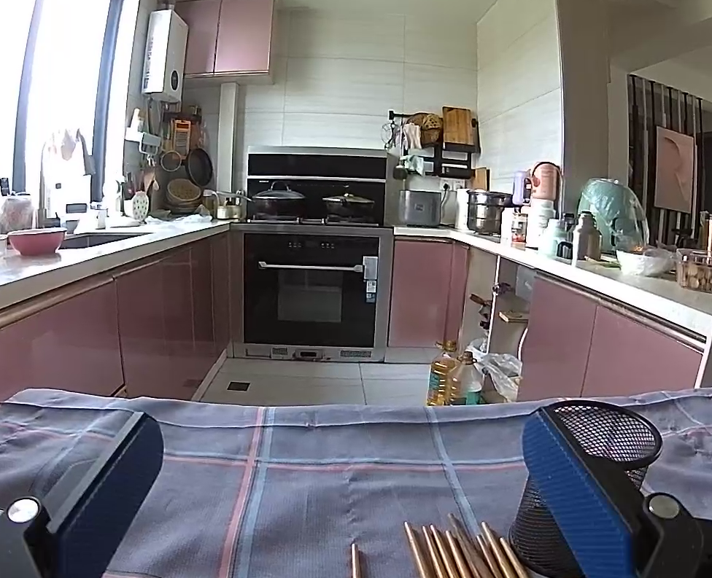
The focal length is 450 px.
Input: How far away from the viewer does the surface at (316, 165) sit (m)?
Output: Estimated at 2.79 meters.
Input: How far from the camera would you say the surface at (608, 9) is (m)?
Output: That's 2.10 meters.
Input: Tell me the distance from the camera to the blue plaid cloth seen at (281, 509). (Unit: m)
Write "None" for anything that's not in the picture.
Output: It's about 0.30 meters away.
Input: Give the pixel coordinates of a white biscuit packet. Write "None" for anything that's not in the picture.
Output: None
